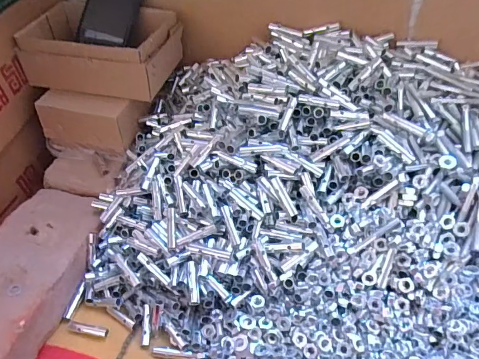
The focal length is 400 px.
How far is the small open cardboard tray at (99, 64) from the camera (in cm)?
53.5
